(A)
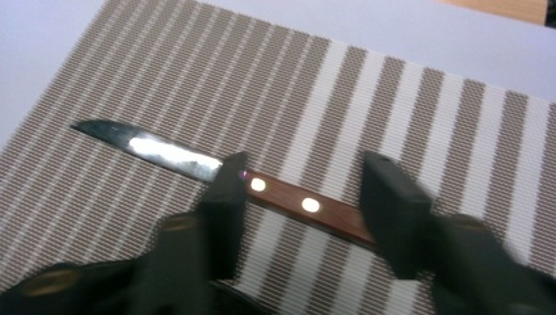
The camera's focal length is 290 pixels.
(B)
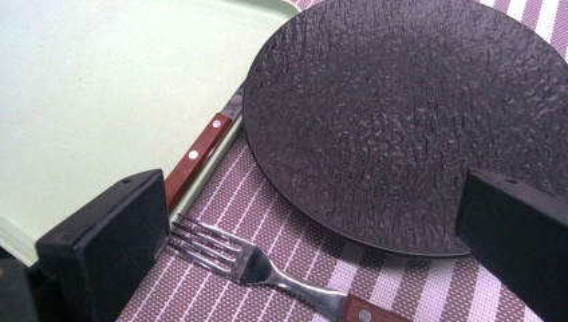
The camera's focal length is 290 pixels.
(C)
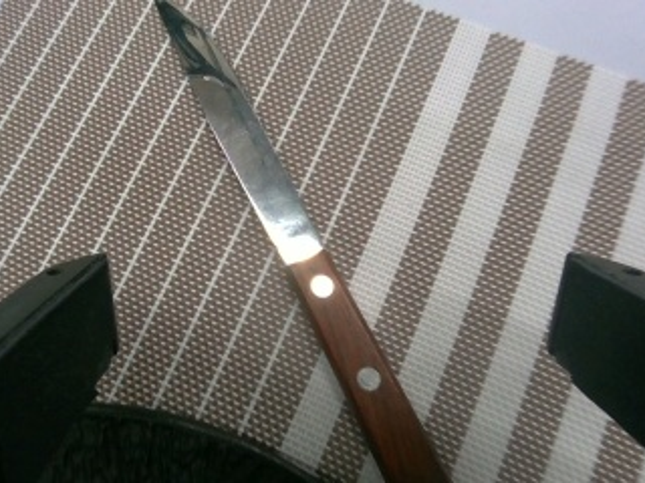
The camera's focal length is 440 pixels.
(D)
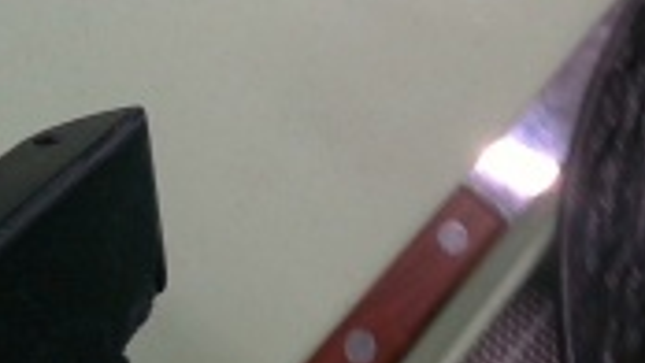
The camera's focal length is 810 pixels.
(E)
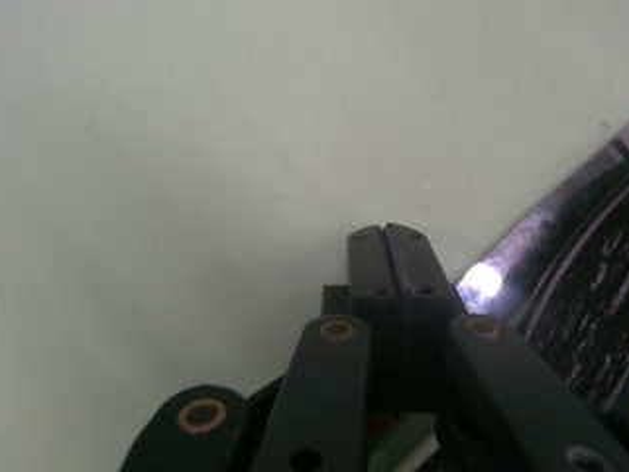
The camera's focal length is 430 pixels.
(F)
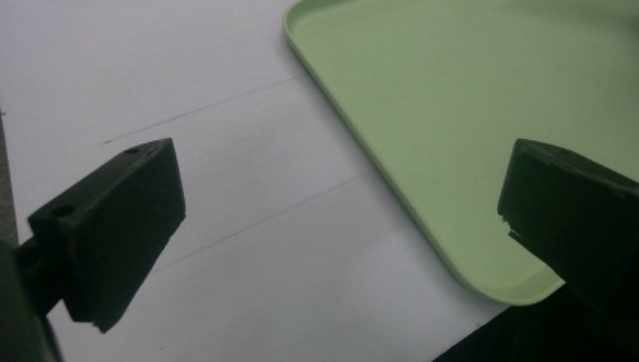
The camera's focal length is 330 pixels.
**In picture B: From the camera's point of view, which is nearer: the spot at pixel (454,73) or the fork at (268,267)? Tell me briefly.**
the fork at (268,267)

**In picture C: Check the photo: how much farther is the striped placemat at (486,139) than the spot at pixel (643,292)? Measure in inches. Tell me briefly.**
It's 2.7 in deeper.

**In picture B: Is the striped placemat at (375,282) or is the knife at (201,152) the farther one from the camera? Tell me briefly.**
The farther one is the knife.

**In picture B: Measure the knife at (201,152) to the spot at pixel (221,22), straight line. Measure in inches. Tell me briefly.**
Estimated: 5.7 in.

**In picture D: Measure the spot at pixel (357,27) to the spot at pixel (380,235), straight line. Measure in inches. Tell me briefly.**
Close to 2.0 in.

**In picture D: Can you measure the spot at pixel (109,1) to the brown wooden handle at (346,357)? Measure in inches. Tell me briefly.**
It comes to 4.4 in.

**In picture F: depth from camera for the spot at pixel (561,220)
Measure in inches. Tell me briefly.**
Roughly 2.8 in.

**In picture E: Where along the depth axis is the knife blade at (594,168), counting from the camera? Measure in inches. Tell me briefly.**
4.2 in, roughly.

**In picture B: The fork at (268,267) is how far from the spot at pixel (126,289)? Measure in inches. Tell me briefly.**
I get 4.1 in.

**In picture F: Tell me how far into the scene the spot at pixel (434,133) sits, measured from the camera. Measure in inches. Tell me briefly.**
Roughly 9.0 in from the viewpoint.

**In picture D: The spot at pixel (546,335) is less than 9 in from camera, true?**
yep

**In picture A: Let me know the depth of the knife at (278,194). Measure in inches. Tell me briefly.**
About 5.3 in from the camera.

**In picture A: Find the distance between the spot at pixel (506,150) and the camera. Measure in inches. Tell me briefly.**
5.8 in, roughly.

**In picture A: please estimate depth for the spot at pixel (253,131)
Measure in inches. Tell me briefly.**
The depth is 6.2 in.

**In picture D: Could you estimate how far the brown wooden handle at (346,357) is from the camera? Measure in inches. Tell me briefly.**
Roughly 6.3 in from the viewpoint.

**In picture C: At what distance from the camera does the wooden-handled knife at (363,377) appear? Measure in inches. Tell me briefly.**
Roughly 4.7 in.

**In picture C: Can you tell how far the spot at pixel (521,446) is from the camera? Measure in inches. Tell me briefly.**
About 4.8 in.

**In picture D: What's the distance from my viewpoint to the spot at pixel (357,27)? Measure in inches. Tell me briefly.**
It's 7.5 in away.

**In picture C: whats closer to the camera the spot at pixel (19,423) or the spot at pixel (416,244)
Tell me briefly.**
The spot at pixel (19,423) sits closer.

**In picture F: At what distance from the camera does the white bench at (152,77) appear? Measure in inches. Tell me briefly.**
The depth is 9.2 in.

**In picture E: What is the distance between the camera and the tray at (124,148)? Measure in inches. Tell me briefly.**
5.0 in.

